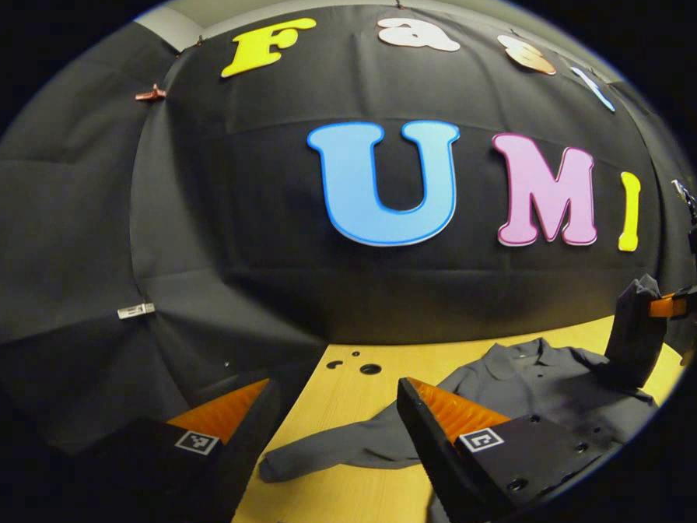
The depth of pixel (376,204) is 51.5 centimeters.
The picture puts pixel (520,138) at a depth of 43.8 centimeters.
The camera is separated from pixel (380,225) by 52.6 centimeters.
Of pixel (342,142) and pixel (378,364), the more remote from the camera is pixel (378,364).
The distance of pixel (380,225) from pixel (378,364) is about 38.7 centimeters.
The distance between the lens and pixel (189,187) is 52.1 centimeters.
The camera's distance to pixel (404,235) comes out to 52.9 centimeters.
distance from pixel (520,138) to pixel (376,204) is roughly 43.7 centimeters
